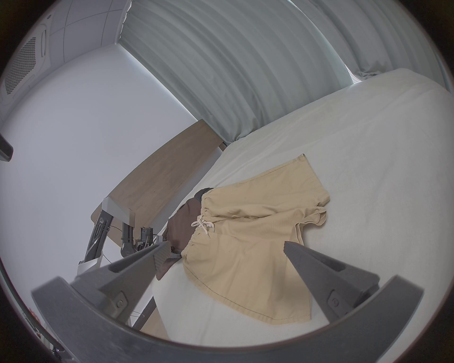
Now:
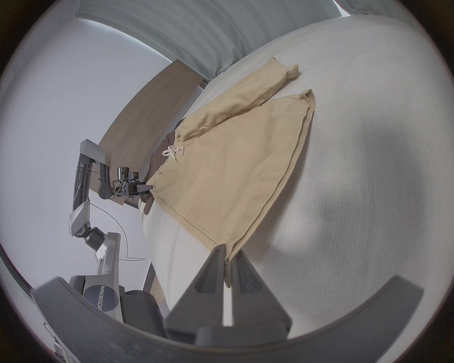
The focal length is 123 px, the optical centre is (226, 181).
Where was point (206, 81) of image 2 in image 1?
[225, 143]
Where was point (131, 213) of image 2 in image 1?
hidden
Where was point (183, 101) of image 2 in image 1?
[203, 161]
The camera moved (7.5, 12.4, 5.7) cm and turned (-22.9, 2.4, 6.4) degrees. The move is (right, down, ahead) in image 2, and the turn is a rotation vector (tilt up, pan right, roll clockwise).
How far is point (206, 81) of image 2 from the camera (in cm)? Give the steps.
Match in image 1: (225, 143)
Lens distortion: too large to triangulate
Estimated depth ≈ 115.0 cm
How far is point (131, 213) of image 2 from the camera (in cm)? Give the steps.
Match in image 1: hidden, so can't triangulate
Estimated depth ≈ 84.8 cm
